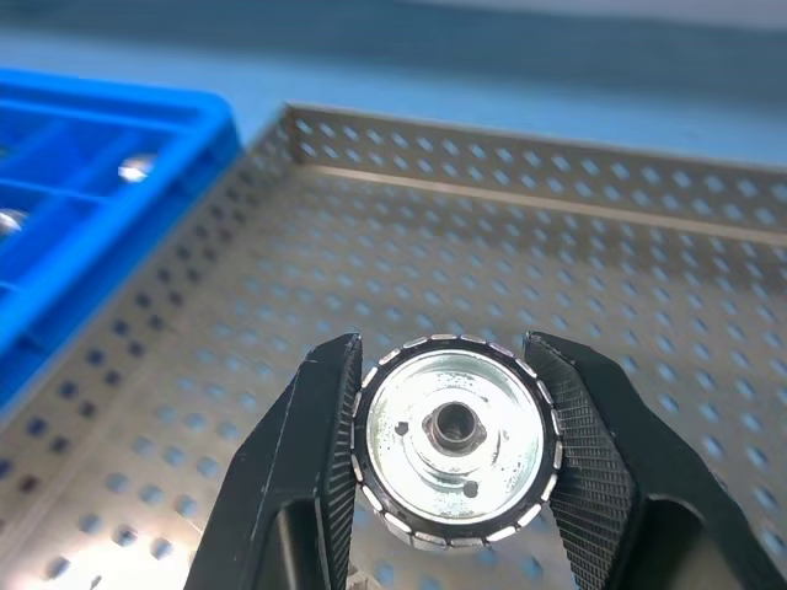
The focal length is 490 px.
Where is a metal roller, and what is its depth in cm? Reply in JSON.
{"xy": [454, 438], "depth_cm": 8.1}
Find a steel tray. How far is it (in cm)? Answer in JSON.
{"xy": [688, 306], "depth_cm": 23.4}
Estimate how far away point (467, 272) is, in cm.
25.8
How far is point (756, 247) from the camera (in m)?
0.253
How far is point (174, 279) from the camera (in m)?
0.240
